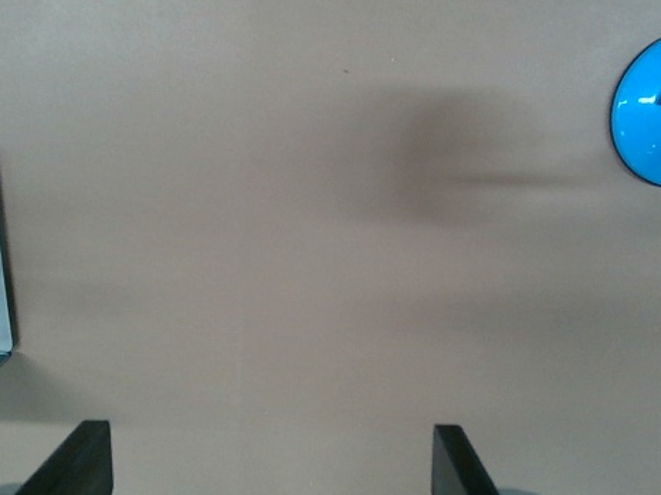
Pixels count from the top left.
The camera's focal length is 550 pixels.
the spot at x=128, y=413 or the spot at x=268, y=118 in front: the spot at x=268, y=118
